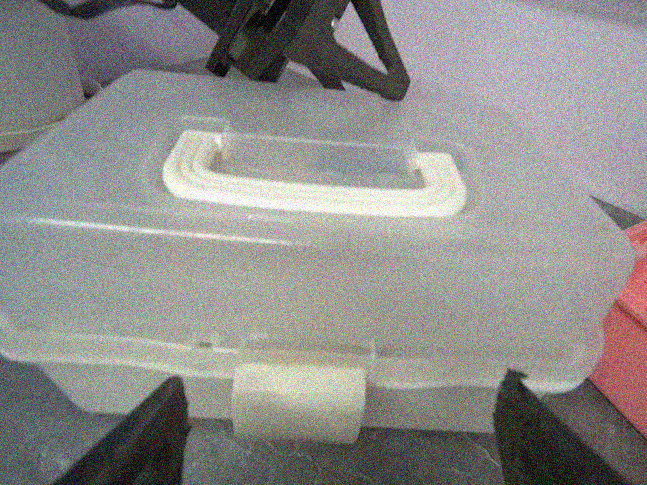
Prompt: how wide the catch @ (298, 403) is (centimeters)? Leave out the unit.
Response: 3.3

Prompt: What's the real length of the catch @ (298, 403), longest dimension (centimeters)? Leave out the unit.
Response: 5.4

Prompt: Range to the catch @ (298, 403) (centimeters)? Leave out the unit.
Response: 14.2

